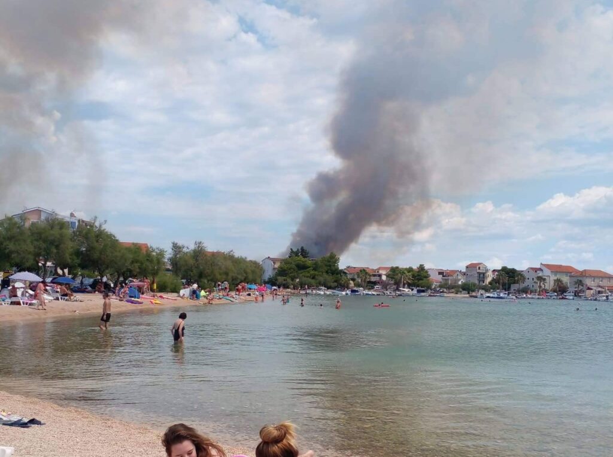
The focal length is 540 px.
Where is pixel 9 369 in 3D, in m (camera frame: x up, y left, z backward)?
(-4.10, 8.60, -15.64)

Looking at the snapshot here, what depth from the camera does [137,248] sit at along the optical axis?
68875 millimetres

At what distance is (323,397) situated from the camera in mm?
13938

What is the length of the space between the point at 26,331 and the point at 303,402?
1840 cm

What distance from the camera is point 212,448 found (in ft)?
13.4

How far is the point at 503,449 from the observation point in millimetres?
10109

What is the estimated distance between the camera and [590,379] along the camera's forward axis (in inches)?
779

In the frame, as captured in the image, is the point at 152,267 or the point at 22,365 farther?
the point at 152,267

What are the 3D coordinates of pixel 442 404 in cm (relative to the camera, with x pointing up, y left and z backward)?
(-449, -348, -1380)

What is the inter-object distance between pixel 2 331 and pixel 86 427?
19142 mm

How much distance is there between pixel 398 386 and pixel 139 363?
8.58 metres

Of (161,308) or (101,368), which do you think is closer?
(101,368)

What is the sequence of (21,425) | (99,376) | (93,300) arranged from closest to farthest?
(21,425)
(99,376)
(93,300)

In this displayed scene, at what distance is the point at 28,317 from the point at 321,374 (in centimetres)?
2350

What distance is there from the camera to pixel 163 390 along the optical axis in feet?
45.2

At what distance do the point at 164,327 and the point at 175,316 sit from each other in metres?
11.7

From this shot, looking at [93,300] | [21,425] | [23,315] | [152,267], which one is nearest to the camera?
[21,425]

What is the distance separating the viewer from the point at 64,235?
53.5m

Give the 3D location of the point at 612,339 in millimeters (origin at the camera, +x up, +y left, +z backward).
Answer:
(-8369, -23077, -40719)

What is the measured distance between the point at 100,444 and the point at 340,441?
4.23m

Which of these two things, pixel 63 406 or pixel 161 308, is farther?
pixel 161 308

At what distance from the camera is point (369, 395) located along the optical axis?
569 inches

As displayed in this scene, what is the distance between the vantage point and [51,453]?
7477mm
